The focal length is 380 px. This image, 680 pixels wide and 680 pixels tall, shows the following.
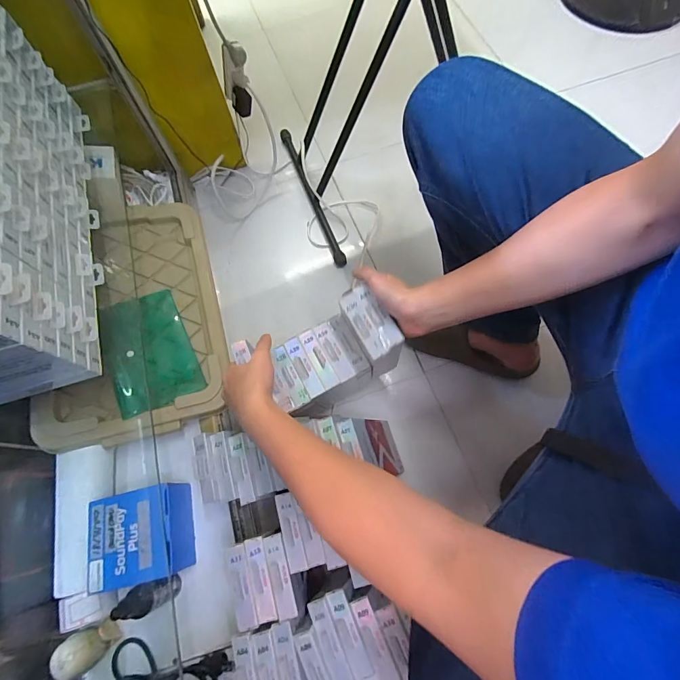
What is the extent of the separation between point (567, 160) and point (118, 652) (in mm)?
926

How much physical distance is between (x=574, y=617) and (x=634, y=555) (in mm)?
209

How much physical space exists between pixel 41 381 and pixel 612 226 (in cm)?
65.9

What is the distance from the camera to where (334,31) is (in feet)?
3.952

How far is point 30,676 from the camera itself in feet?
1.866

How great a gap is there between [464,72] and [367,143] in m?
0.663

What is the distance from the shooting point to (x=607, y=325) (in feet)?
1.349

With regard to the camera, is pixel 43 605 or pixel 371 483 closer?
pixel 371 483

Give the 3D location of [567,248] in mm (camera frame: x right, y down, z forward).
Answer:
(230, -93, 384)

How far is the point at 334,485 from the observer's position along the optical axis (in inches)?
12.98

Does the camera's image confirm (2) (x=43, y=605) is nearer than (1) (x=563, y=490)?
No

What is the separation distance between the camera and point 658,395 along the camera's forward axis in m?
0.262

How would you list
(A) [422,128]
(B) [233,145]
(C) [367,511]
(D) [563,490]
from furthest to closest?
(B) [233,145] → (A) [422,128] → (D) [563,490] → (C) [367,511]

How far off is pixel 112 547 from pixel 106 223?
24.68 inches

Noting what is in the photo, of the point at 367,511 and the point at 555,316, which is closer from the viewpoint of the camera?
the point at 367,511

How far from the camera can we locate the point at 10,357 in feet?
1.326

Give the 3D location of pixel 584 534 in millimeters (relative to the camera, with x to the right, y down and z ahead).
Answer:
(234, 186, 363)

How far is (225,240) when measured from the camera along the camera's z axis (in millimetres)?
959

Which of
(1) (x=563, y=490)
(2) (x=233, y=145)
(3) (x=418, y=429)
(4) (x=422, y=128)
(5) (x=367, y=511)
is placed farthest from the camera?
(2) (x=233, y=145)

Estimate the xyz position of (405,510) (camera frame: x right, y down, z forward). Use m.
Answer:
(0.053, 0.137, 0.305)

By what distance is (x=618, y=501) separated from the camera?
368 mm

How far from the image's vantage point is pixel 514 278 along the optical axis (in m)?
0.421
